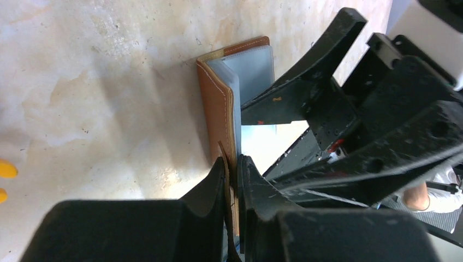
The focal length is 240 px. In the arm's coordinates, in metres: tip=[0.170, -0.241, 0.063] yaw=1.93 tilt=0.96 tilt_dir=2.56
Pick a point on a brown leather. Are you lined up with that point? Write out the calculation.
Brown leather: at (216, 91)
Spot straight below the gripper: (183, 139)
Gap right in the image: about 0.001 m
Gap up in the image: about 0.042 m
Image right, in the arm's axes = (cos(yaw), sin(yaw)) = (cos(1.93), sin(1.93)) = (-0.352, 0.936)
Image up, in the arm's axes = (-sin(yaw), cos(yaw)) = (-0.936, -0.352)
Move = gap right * image right + gap up * image up = 0.001 * (-0.352, 0.936) + 0.042 * (-0.936, -0.352) = (-0.040, -0.014) m
Target = tip + move = (0.170, -0.241) + (-0.040, -0.014) = (0.130, -0.255) m
Length of the move = sqrt((-0.040)^2 + (-0.014)^2) = 0.042 m
Lined up (within 0.02 m)? 0.042 >= 0.02, so no
